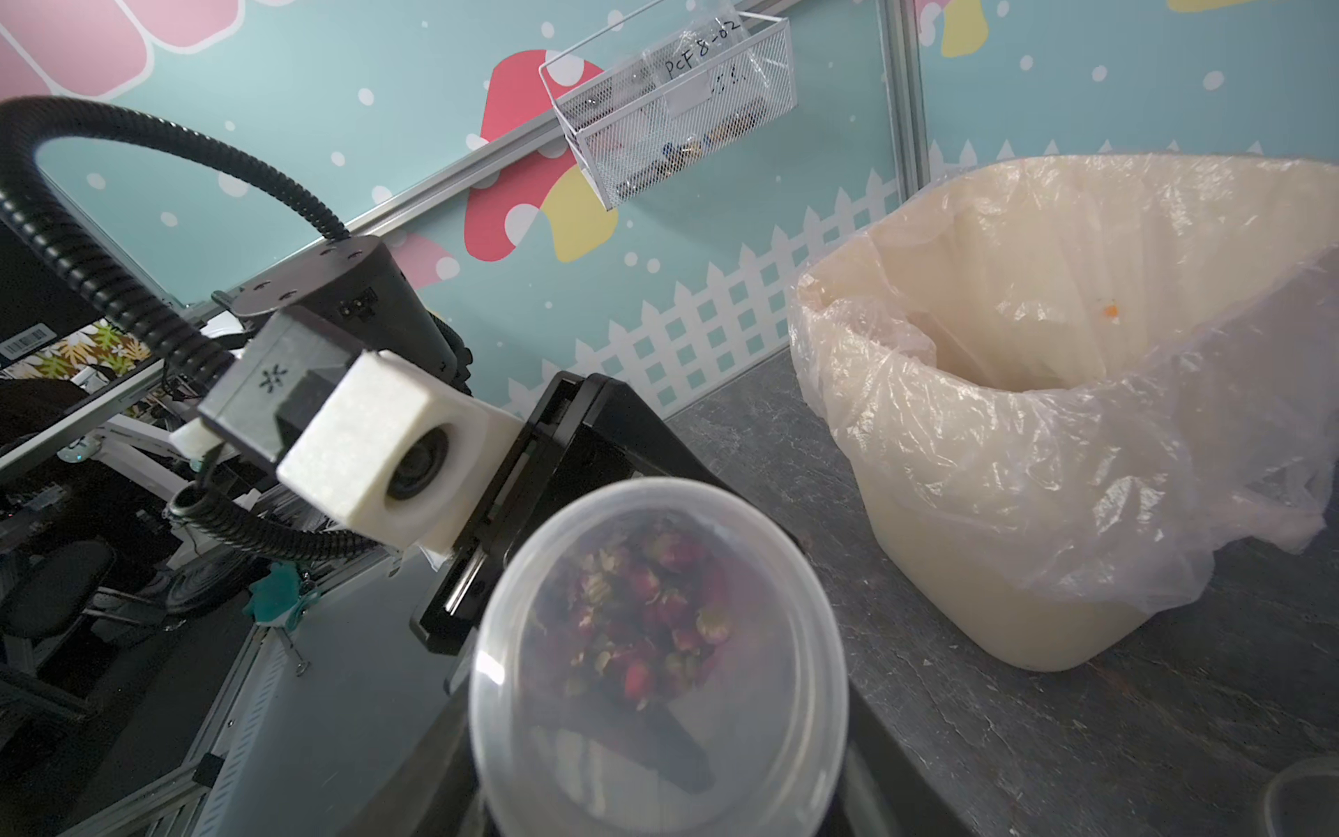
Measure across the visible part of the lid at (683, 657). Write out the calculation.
Physical size ≈ 5.6 cm
Edge pixels: (475, 657), (842, 657)
Size in pixels = 842 - 475 = 367 px
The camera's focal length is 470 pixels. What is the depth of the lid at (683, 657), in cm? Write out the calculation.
Depth = focal length * physical size / size in pixels = 470 * 5.6 / 367 = 7.2 cm
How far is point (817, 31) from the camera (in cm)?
64.4
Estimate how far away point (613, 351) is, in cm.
76.3
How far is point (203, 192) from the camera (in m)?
0.540
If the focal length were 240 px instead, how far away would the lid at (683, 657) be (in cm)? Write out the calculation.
Depth = focal length * physical size / size in pixels = 240 * 5.6 / 367 = 3.7 cm
